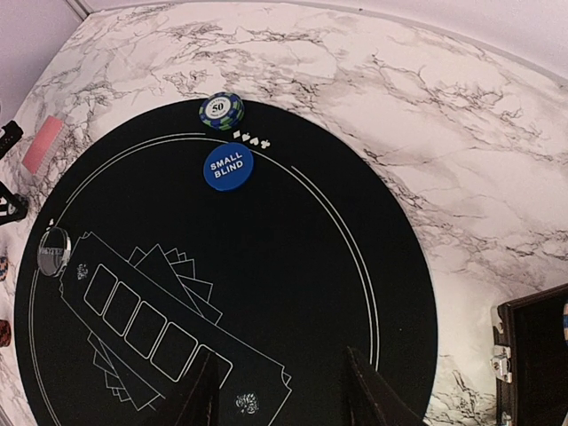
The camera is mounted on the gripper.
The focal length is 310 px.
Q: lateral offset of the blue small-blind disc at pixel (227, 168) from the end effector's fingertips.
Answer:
Left 4.5 centimeters
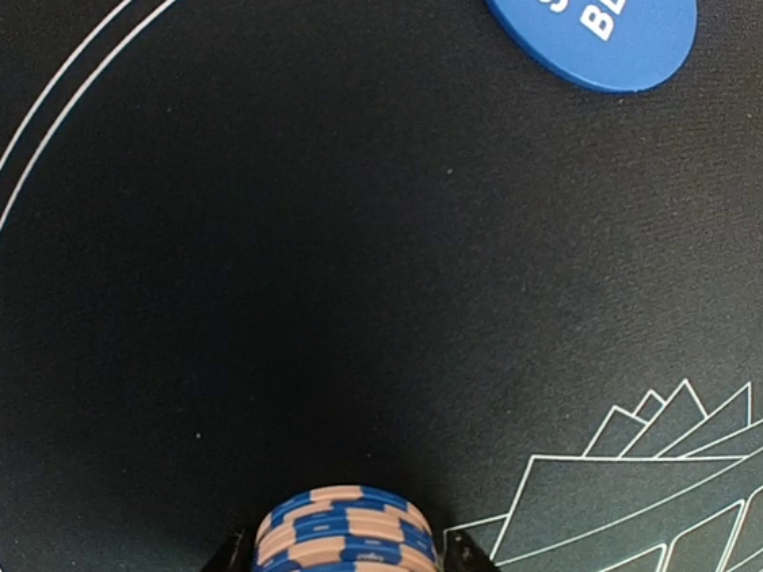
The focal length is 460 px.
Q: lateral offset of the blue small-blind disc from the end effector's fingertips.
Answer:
Right 4.5 centimeters
